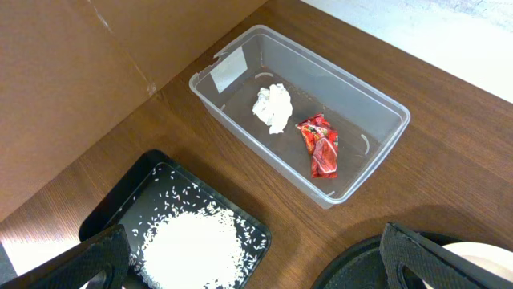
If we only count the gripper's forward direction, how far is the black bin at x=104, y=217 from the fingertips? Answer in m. roughly 0.263 meters
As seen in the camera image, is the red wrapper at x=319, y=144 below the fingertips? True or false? false
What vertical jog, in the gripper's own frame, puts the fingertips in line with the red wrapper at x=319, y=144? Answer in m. 0.119 meters down
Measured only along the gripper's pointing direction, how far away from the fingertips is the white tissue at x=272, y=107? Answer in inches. roughly 15.5 inches
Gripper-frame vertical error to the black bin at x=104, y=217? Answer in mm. 225 millimeters down
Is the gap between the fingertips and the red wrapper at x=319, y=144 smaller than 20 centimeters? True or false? false
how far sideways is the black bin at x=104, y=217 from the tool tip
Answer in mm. 256 millimeters to the left
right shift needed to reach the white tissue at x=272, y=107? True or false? true
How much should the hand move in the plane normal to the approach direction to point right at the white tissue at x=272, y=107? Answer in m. 0.027 meters to the right; 0.077 meters down
